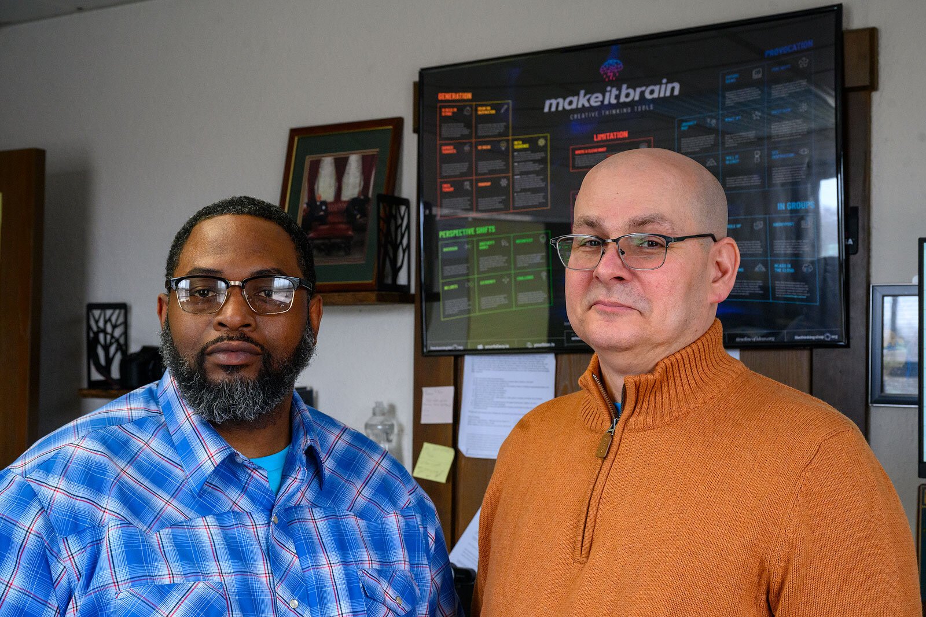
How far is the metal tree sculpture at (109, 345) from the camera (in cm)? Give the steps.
Endpoints: (106, 303), (106, 388)
Actual size ≈ 32.6 cm
Size in the image = 388 - 303 = 85 px
Focal length ≈ 810 px
Depth = focal length * actual size / size in the image = 810 * 32.6 / 85 = 310.7 cm
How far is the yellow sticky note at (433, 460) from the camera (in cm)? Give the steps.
Endpoints: (440, 444), (428, 480)
Actual size ≈ 11.6 cm
Size in the image = sqrt((440 - 428)^2 + (480 - 444)^2) = 38 px
Depth = focal length * actual size / size in the image = 810 * 11.6 / 38 = 247.3 cm
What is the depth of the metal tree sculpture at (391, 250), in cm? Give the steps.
Endpoints: (392, 195), (393, 291)
Actual size ≈ 30.4 cm
Size in the image = sqrt((393 - 392)^2 + (291 - 195)^2) = 96 px
Depth = focal length * actual size / size in the image = 810 * 30.4 / 96 = 256.5 cm
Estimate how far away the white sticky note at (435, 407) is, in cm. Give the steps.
Endpoints: (437, 386), (437, 423)
Actual size ≈ 11.7 cm
Size in the image = 423 - 386 = 37 px
Depth = focal length * actual size / size in the image = 810 * 11.7 / 37 = 256.1 cm
